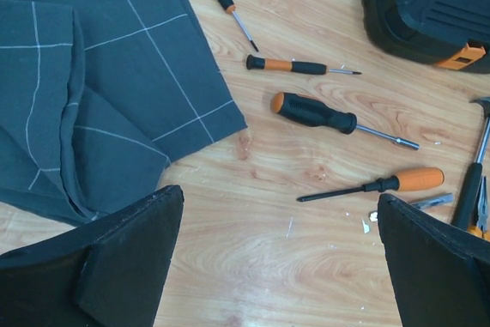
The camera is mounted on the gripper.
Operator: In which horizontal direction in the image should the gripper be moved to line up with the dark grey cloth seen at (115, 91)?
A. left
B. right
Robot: A. left
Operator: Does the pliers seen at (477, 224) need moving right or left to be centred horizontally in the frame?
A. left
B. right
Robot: A. left
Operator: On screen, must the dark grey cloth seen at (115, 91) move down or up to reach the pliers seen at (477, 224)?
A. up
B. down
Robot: B. down
